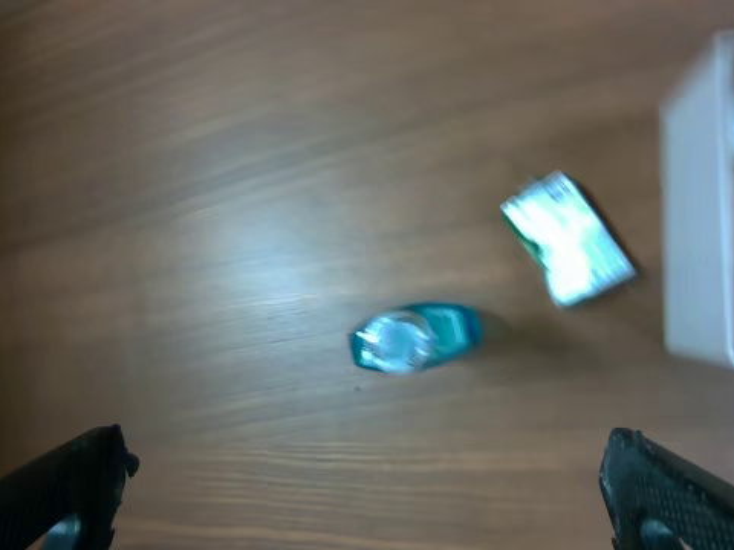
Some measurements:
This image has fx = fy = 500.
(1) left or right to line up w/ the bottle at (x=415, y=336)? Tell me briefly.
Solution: For the bottle at (x=415, y=336), it's right.
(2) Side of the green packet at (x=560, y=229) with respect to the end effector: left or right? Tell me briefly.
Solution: Hmm, right.
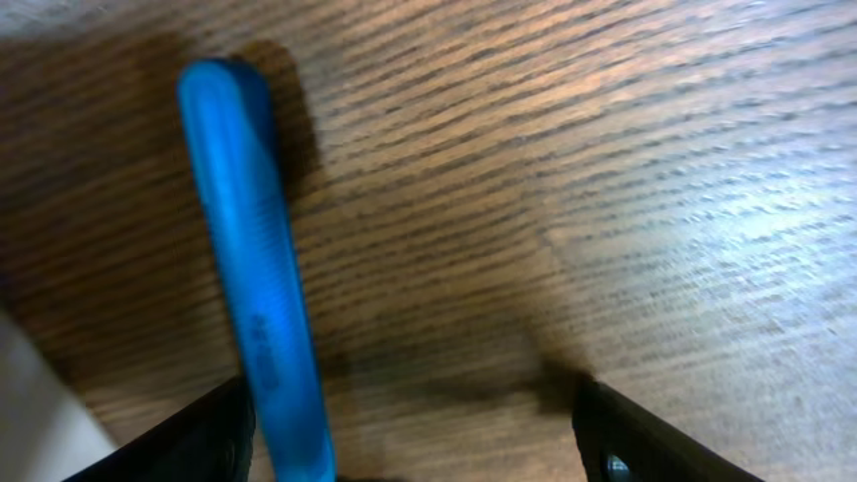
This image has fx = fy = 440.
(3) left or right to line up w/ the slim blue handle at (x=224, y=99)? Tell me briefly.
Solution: For the slim blue handle at (x=224, y=99), it's left.
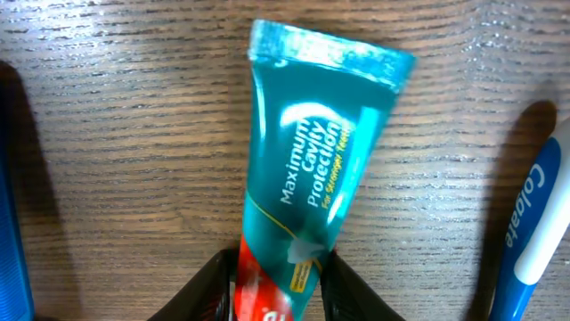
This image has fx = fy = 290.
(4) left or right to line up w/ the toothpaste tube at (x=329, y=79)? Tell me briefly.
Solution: For the toothpaste tube at (x=329, y=79), it's right.
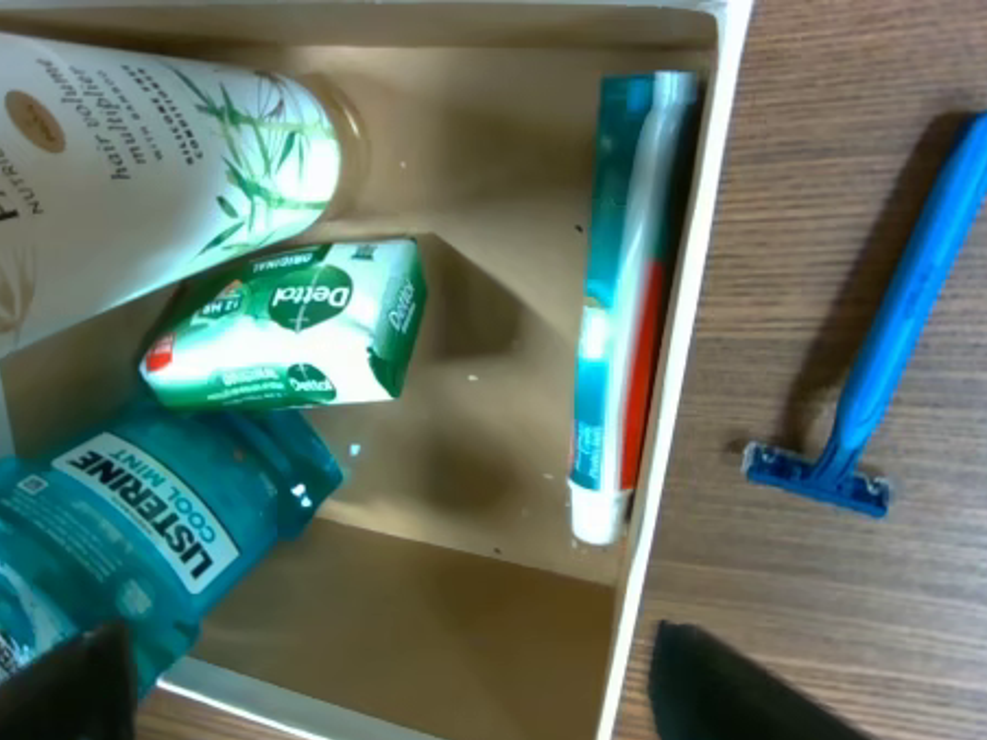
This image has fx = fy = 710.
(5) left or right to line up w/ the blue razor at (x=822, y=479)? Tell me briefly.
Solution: For the blue razor at (x=822, y=479), it's right.
